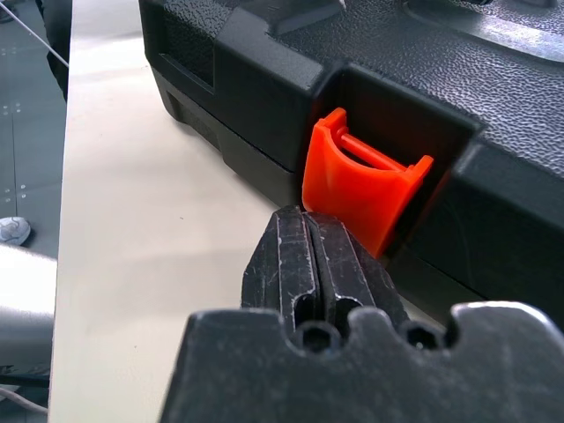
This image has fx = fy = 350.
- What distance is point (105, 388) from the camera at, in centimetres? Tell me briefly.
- Measured from the camera, point (105, 388) is 11.7 cm away.
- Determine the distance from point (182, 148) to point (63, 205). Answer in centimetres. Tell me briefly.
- Measured point to point, point (182, 148) and point (63, 205) are 6.3 cm apart.
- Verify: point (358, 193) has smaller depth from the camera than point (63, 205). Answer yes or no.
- yes
